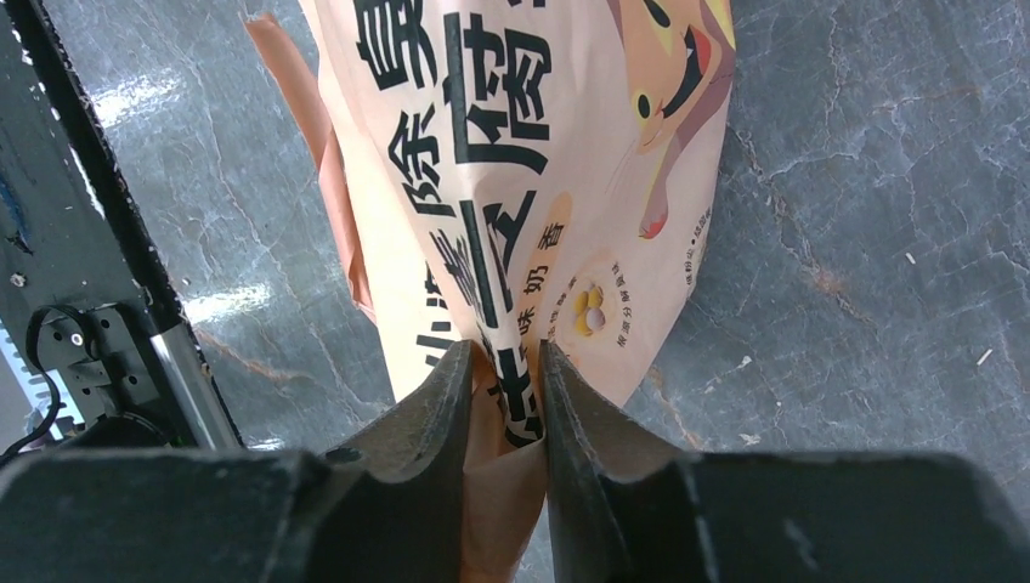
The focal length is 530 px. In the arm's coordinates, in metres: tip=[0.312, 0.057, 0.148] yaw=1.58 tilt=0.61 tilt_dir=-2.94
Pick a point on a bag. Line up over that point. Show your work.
Bag: pixel (520, 115)
Going straight down, the gripper lands at: (505, 354)
Error right in the picture ≈ 0.007 m
Error up in the picture ≈ 0.063 m
Picture right, in the arm's axes = (cos(yaw), sin(yaw)) = (cos(1.58), sin(1.58)) = (-0.009, 1.000)
Picture up, in the arm's axes = (-sin(yaw), cos(yaw)) = (-1.000, -0.009)
Move = error right · picture right + error up · picture up = 0.007 · (-0.009, 1.000) + 0.063 · (-1.000, -0.009) = (-0.063, 0.006) m
New position = tip + move = (0.312, 0.057) + (-0.063, 0.006) = (0.249, 0.063) m
Distance to move = √((-0.063)² + 0.006²) = 0.063 m
Lined up before moving (within 0.02 m)? 0.063 ≥ 0.02, so no
